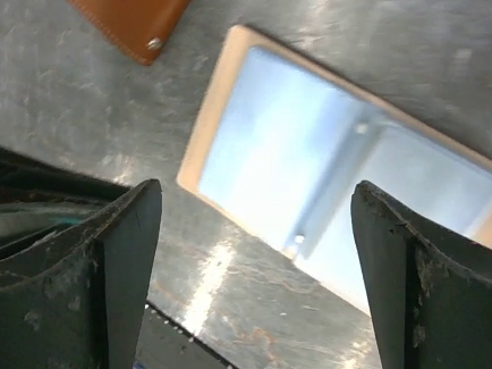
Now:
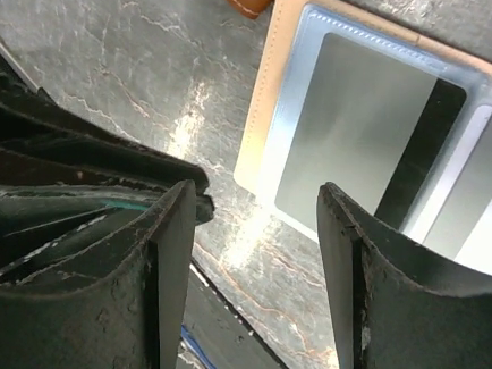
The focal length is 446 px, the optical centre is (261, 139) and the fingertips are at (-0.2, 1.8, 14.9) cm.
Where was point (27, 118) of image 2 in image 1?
out of view
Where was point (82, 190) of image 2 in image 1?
[35, 206]
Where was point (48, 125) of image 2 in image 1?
[2, 161]
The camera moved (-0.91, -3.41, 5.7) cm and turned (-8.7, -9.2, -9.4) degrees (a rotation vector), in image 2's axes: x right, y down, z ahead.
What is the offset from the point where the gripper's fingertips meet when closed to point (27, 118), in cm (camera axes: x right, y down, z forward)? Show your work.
Same point in image 1: out of view, so can't triangulate
Estimated depth ~ 14.6 cm
Right of the camera = (x - centre x) * depth / focal length = (27 - 261) * 14.6 / 446 = -7.7 cm
Down from the camera = (y - centre y) * depth / focal length = (118 - 139) * 14.6 / 446 = -0.7 cm
Offset = (right, down, depth) - fingertips = (-7.7, -0.7, 14.6) - (-0.2, 1.8, 14.9) = (-7.5, -2.5, -0.3) cm
Would closing now pinch that exact spot? no
